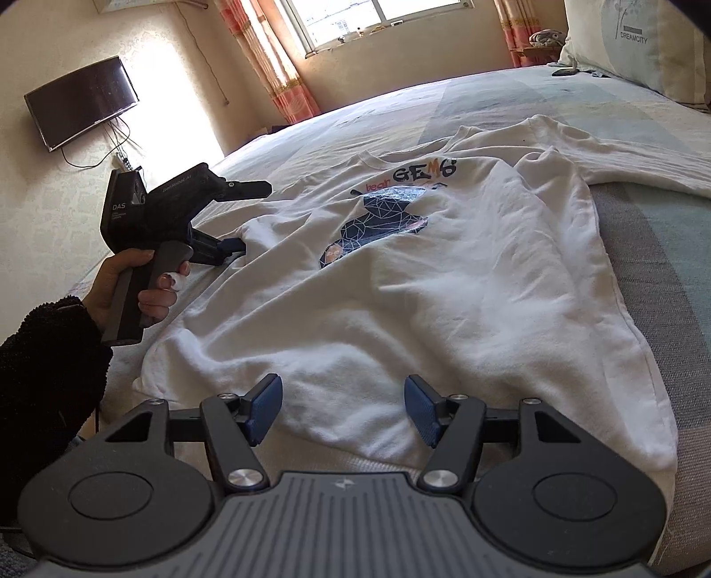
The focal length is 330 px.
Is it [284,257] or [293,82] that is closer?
[284,257]

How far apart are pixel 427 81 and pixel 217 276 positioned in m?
2.439

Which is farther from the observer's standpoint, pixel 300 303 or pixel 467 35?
pixel 467 35

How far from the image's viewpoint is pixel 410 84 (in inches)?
81.03

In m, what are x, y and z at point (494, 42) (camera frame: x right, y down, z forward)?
(1.054, -1.849, 1.588)

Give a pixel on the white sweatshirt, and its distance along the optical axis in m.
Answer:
[444,289], 0.192 m

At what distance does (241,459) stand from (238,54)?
3.169 meters

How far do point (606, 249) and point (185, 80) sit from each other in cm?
280.9

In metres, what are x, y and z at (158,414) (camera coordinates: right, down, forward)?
(-0.050, 0.029, 0.075)

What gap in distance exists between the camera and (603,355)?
0.394 feet

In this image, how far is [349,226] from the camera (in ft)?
1.015

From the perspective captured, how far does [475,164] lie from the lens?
290 mm

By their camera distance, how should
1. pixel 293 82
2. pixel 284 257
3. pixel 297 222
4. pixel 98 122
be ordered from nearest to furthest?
1. pixel 284 257
2. pixel 297 222
3. pixel 98 122
4. pixel 293 82

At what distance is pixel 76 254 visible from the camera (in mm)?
1359

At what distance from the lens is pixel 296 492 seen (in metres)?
0.053

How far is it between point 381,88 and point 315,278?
2.545 meters

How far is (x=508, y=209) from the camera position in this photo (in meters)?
0.217

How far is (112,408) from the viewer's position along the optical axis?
0.861 feet
